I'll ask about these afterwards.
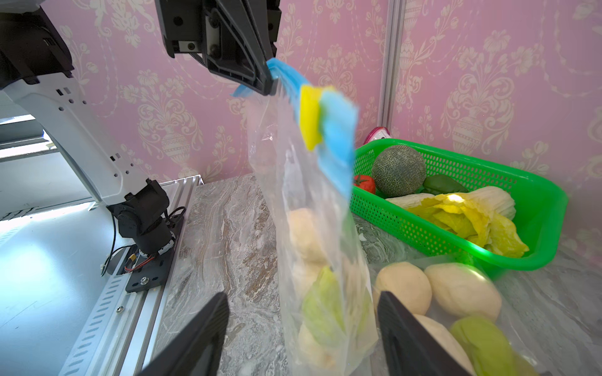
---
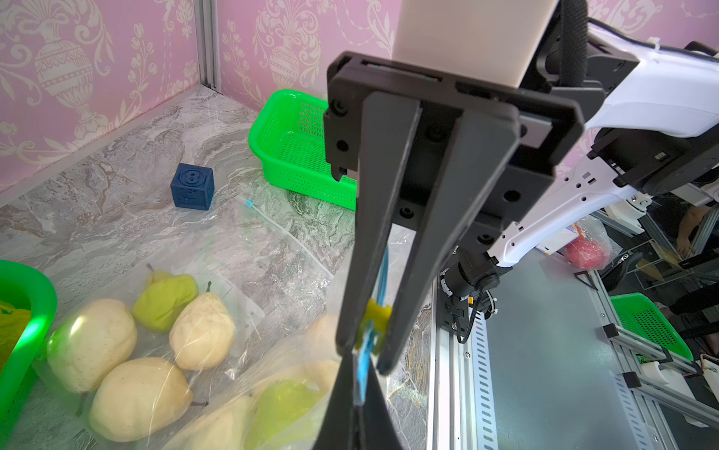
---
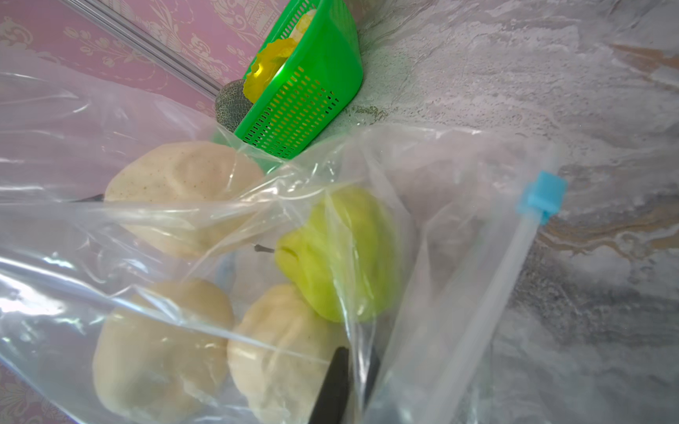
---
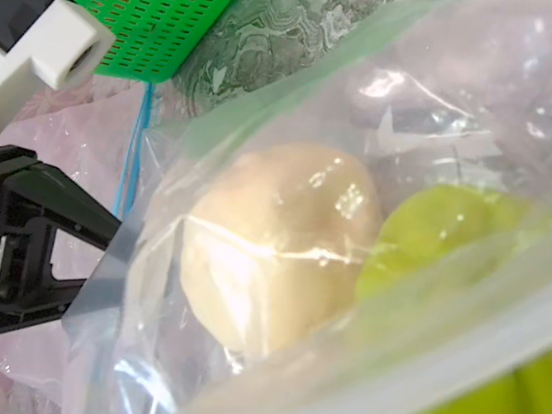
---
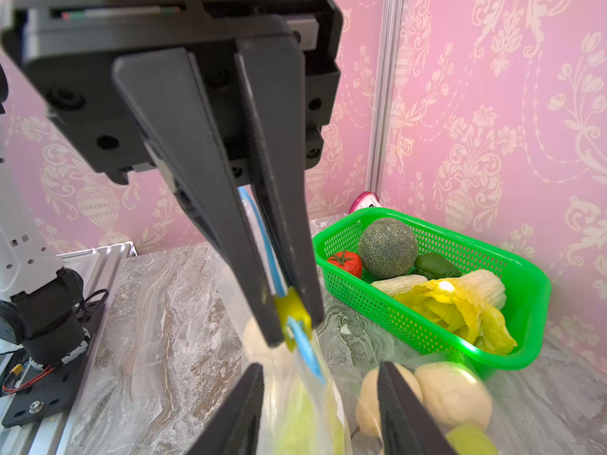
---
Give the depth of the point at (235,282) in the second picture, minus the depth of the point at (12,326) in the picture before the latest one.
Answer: 15.0 cm
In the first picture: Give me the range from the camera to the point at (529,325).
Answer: 29.7 cm
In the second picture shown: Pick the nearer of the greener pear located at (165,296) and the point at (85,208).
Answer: the greener pear located at (165,296)
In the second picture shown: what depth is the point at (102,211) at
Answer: 41.0 cm
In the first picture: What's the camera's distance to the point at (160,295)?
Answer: 39.4 cm
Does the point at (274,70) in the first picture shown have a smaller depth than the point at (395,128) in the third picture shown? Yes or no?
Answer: yes
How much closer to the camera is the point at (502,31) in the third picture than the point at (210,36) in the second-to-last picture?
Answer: 22.4 cm
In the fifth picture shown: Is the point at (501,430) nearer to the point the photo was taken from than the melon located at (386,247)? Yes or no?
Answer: yes
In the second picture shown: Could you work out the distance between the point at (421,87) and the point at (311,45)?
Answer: 64.2 cm
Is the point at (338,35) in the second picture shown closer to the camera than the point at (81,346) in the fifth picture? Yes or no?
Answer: no
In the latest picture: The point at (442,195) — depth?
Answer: 65.2 cm
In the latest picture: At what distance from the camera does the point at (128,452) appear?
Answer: 33.6 cm
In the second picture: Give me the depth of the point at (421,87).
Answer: 9.4 cm
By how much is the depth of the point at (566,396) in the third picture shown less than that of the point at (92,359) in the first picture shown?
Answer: 21.4 cm
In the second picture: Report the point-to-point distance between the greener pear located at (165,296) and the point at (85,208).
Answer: 23.5 cm
